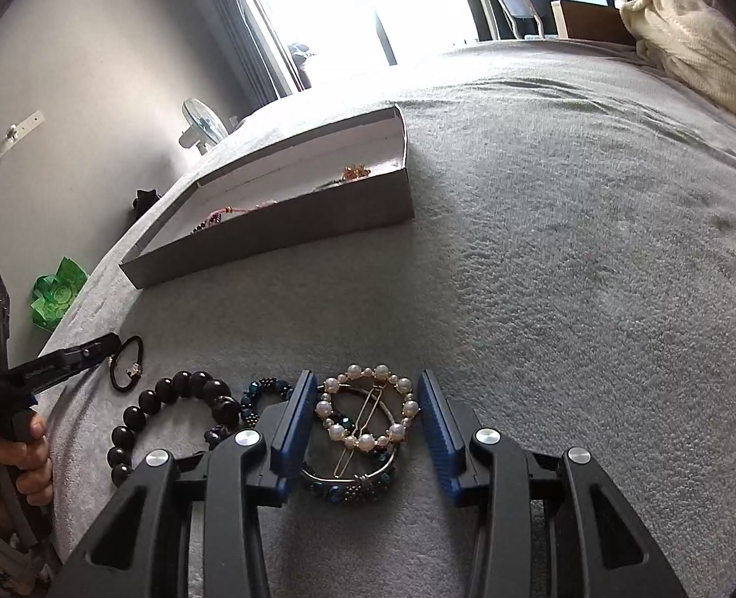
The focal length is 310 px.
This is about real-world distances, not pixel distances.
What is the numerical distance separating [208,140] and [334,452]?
194.0 centimetres

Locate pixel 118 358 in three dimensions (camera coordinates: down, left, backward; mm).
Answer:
(49, 209, -193)

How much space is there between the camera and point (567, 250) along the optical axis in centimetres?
13.3

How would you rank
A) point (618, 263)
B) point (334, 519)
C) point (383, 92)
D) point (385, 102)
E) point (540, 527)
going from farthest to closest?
1. point (383, 92)
2. point (385, 102)
3. point (618, 263)
4. point (334, 519)
5. point (540, 527)

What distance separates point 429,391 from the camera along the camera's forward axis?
0.10m

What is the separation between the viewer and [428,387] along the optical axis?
0.334 ft

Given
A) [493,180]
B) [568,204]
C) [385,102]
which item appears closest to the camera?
[568,204]

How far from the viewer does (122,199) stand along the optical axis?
118.9cm

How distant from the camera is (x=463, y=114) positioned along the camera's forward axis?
1.013ft

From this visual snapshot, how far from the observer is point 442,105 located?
35.9cm

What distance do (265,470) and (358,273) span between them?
0.12m

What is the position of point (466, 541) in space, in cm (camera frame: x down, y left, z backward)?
(7.5, -3.1, -7.1)

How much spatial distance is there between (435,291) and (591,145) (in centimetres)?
21.3

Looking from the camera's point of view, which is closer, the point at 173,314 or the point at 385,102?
the point at 173,314

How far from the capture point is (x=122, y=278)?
1.054ft

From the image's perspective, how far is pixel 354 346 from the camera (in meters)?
0.14

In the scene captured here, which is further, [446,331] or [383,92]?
[383,92]

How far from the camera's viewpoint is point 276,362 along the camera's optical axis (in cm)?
14.5

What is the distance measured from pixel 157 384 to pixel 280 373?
7.9 cm

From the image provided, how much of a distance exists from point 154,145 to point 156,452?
2.00m

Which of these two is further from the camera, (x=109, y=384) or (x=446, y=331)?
(x=109, y=384)

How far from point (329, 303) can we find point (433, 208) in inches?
3.65

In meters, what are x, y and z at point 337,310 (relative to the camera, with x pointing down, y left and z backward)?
(0.006, 0.016, -0.157)
